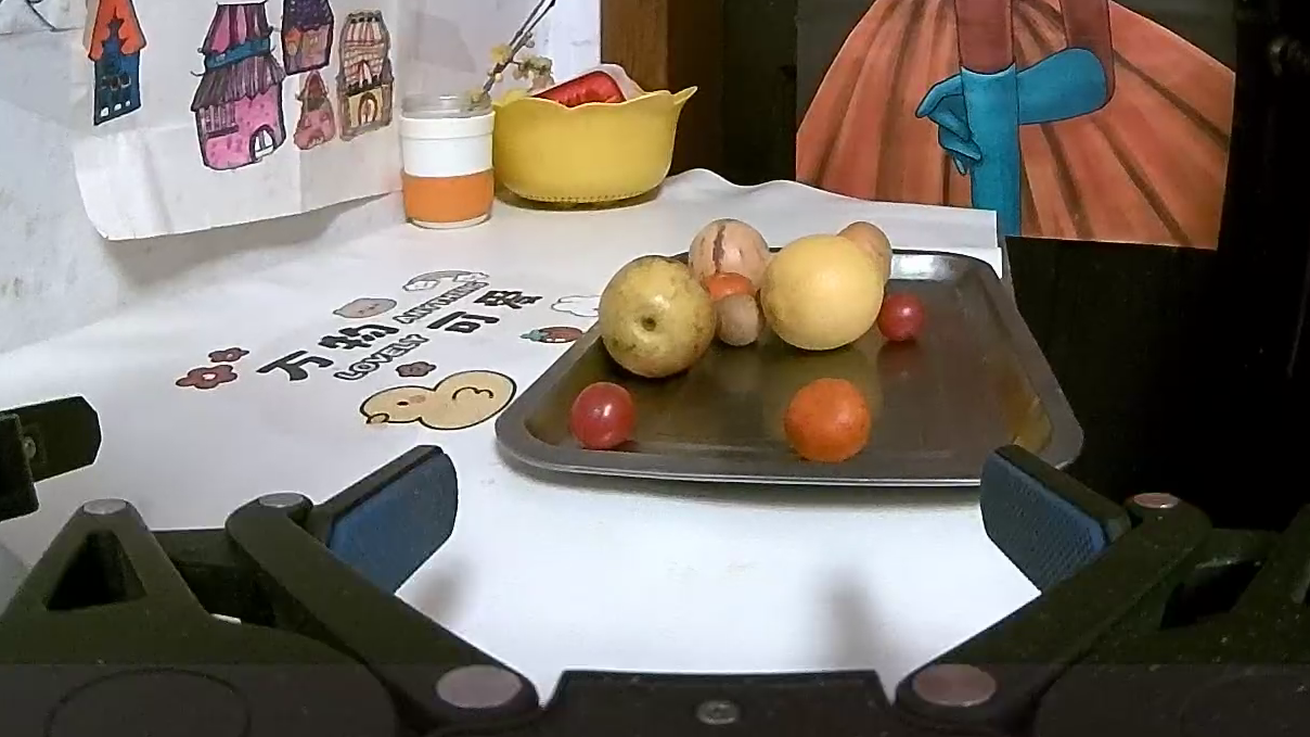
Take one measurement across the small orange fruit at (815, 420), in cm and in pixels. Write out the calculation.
Actual size ≈ 3.0 cm
Endpoints: (783, 420), (871, 420)
Apparent size = 871 - 783 = 88 px
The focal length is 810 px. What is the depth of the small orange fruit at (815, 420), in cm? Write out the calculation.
Distance = focal length * actual size / apparent size = 810 * 3.0 / 88 = 27.6 cm
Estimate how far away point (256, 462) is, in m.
0.262
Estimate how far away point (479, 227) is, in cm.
67.1
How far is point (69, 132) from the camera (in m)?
0.357
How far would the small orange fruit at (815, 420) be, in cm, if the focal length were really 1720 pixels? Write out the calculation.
Distance = focal length * actual size / apparent size = 1720 * 3.0 / 88 = 58.6 cm
